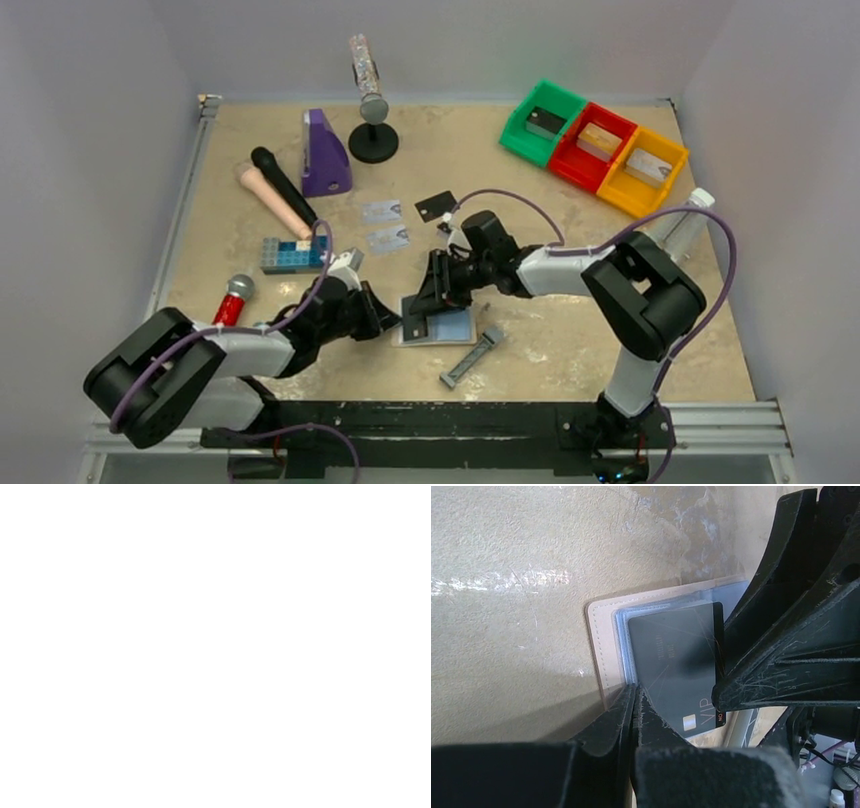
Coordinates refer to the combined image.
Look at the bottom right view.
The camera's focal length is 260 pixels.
1. Please say distance from gripper finger tip until the black card at 669,657. Use inches.
1.1
2. Is the card holder at 606,637 leftward or rightward of the gripper?
left
3. Tell me the along-axis distance from the gripper's tips to the card holder at 606,637. Use inches.
0.6
